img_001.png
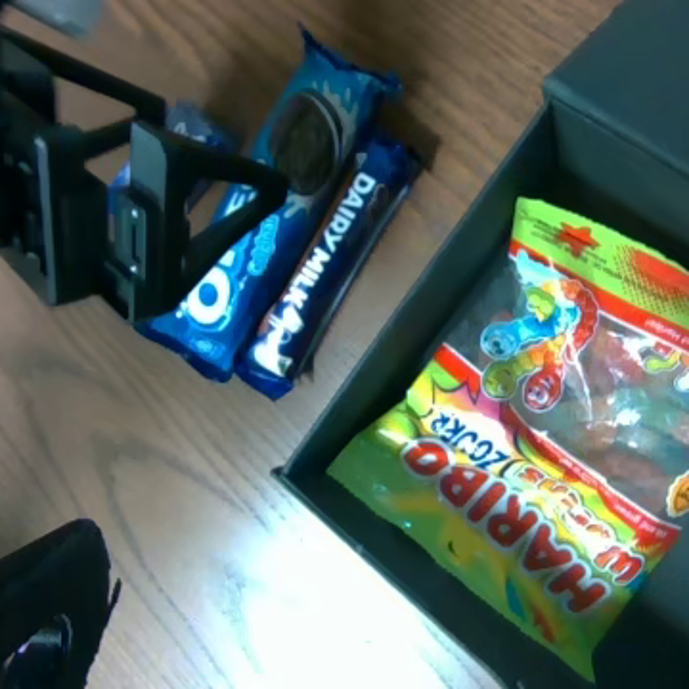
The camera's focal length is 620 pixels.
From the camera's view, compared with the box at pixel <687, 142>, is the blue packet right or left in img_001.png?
left

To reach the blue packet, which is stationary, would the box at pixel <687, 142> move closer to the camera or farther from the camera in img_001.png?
farther

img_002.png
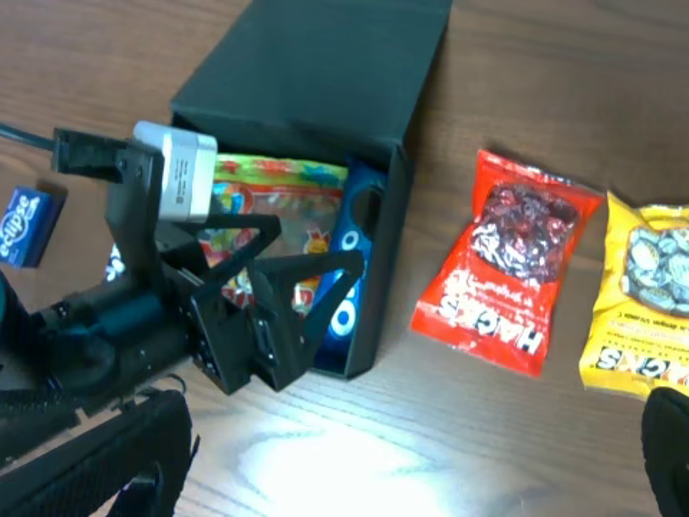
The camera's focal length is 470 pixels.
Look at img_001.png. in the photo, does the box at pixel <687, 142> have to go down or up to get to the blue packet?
down

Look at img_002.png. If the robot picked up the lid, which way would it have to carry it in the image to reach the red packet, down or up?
down

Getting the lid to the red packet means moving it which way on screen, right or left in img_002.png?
right

